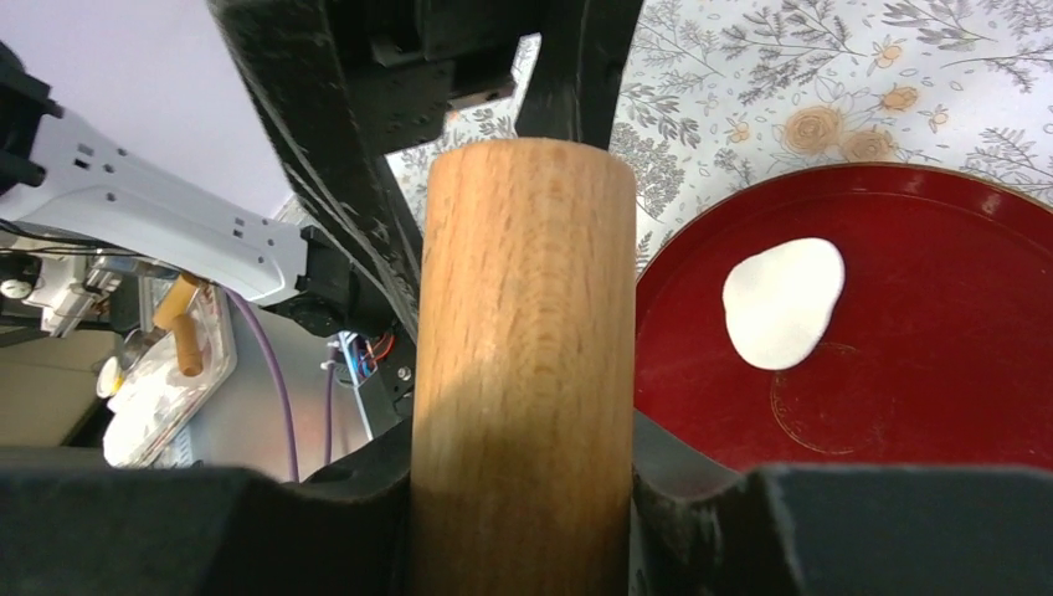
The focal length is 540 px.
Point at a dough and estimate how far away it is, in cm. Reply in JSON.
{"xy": [784, 284], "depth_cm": 36.9}
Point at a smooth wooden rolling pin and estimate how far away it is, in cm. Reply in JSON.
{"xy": [520, 471], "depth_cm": 7.6}
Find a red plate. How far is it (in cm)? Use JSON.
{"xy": [919, 385], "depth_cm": 31.8}
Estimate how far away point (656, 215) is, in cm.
45.1
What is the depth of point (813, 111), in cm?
39.9
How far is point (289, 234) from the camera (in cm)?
46.4
